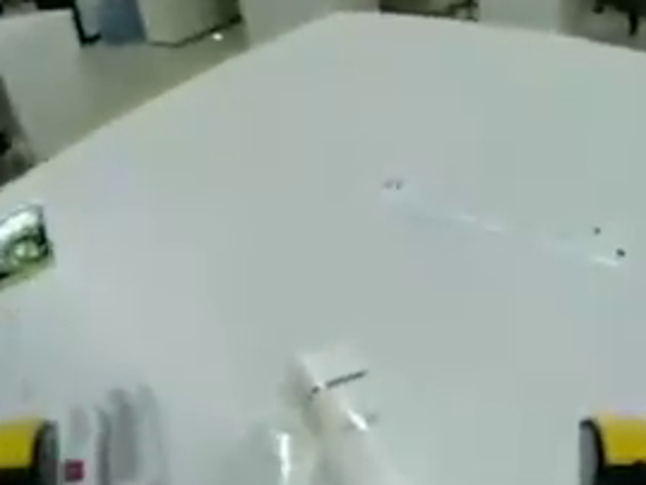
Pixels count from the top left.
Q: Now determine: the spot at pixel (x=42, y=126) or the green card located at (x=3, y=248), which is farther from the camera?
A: the spot at pixel (x=42, y=126)
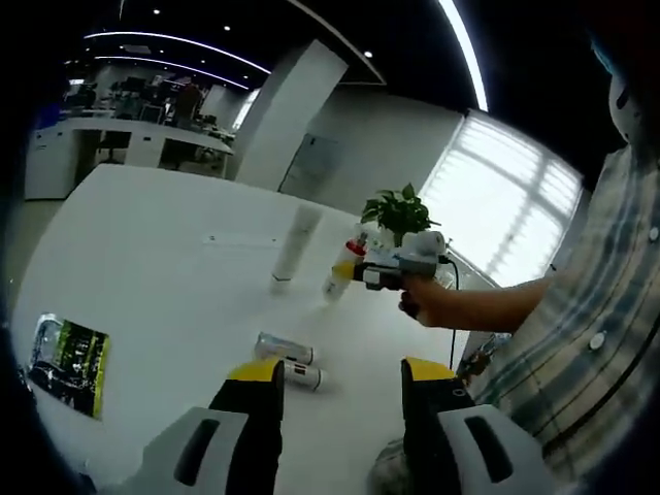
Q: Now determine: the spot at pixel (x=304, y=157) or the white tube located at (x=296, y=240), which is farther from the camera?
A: the spot at pixel (x=304, y=157)
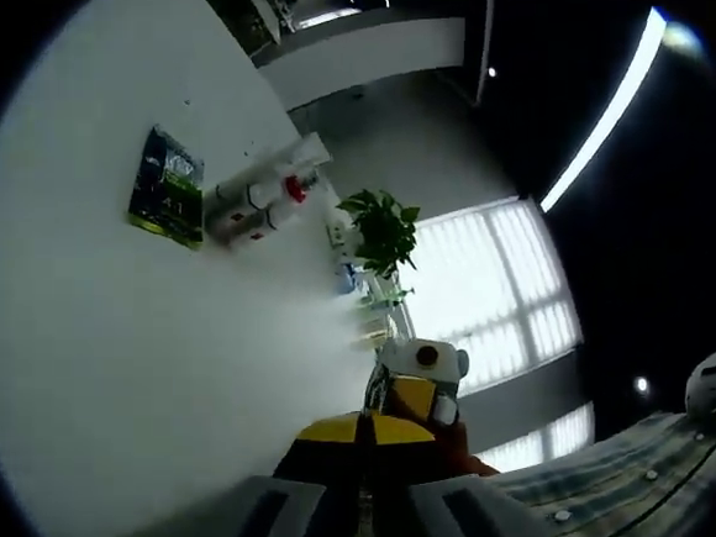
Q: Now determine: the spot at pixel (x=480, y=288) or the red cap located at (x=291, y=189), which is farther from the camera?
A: the spot at pixel (x=480, y=288)
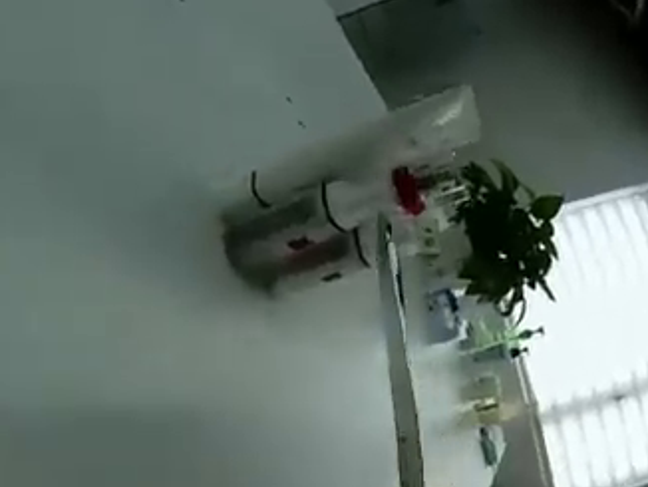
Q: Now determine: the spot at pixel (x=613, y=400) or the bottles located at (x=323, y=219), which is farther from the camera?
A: the spot at pixel (x=613, y=400)
